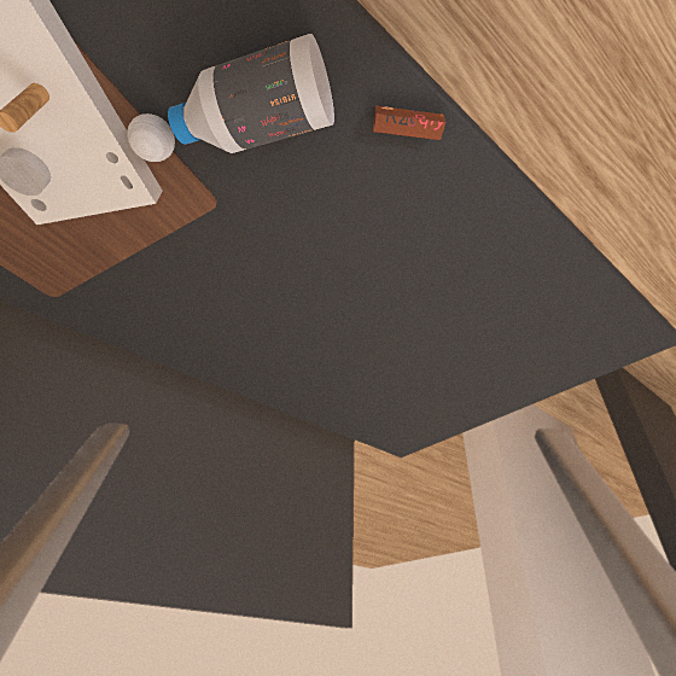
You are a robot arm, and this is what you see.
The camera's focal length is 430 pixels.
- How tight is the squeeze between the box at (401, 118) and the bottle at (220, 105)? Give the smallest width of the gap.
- 37 millimeters
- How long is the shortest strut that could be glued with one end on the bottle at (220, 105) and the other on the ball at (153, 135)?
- 16 millimeters
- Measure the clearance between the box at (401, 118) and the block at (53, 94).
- 229 millimeters
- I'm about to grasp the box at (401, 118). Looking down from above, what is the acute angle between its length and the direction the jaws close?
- 5 degrees
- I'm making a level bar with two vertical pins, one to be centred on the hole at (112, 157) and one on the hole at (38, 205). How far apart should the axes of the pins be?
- 114 millimeters
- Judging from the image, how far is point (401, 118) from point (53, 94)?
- 296 millimeters
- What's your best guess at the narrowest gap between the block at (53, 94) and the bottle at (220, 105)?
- 65 millimeters
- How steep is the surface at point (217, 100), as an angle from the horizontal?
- 34 degrees
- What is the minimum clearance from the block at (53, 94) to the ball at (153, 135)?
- 11 millimeters
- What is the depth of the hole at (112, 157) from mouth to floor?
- 7 millimeters
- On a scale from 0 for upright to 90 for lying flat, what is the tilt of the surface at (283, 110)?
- 89 degrees
